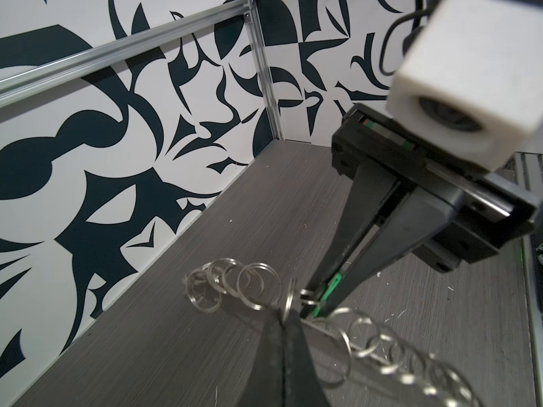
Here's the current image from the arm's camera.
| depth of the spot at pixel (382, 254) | 11 centimetres |
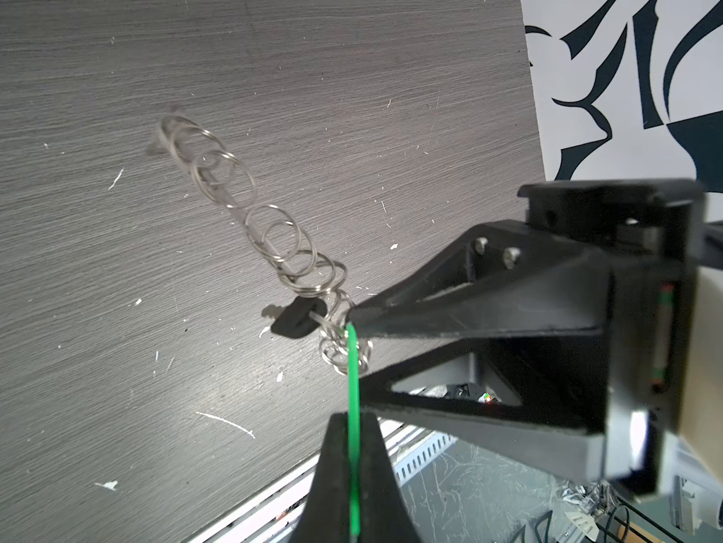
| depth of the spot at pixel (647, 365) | 9 centimetres |
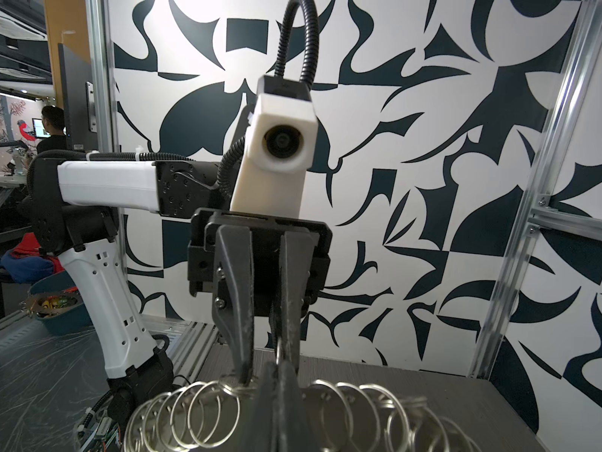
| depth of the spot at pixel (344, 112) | 60 centimetres |
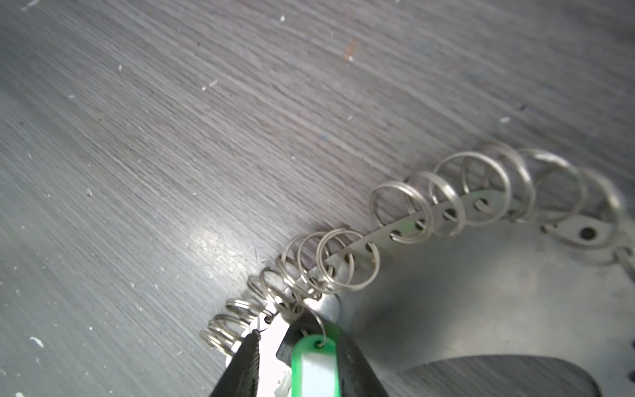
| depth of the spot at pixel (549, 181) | 8 centimetres |
